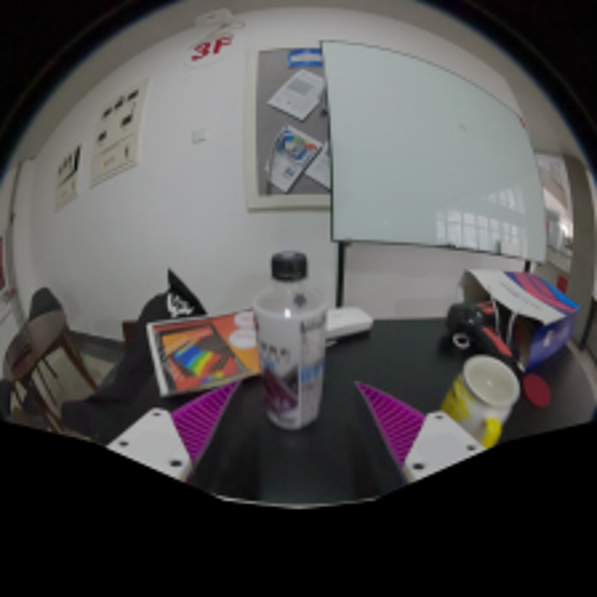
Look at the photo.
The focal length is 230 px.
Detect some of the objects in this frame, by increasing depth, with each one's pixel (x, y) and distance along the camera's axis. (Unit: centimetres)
- white plastic device: [153, 441]; 6.8 cm
- white plastic device: [441, 443]; 6.9 cm
- clear plastic bottle: [291, 315]; 17.8 cm
- colorful picture book: [187, 355]; 34.5 cm
- white plastic device: [347, 321]; 39.9 cm

